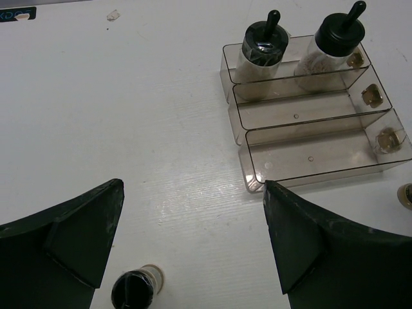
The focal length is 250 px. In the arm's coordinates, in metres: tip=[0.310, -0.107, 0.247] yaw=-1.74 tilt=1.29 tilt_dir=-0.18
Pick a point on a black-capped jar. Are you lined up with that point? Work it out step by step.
Black-capped jar: at (134, 289)
Where the gripper would land if lowered straight down: (189, 232)
Error right in the picture: about -0.052 m
Error up in the picture: about -0.067 m
Picture right, in the arm's axes = (cos(yaw), sin(yaw)) = (cos(-1.74), sin(-1.74)) = (-0.168, -0.986)
Picture up, in the arm's axes = (-sin(yaw), cos(yaw)) = (0.986, -0.168)
Move = error right * picture right + error up * picture up = -0.052 * (-0.168, -0.986) + (-0.067) * (0.986, -0.168) = (-0.057, 0.063) m
New position = tip + move = (0.310, -0.107) + (-0.057, 0.063) = (0.253, -0.044) m
Length of the move = sqrt((-0.057)^2 + 0.063^2) = 0.085 m
Lined up (within 0.02 m)? 0.085 >= 0.02, so no
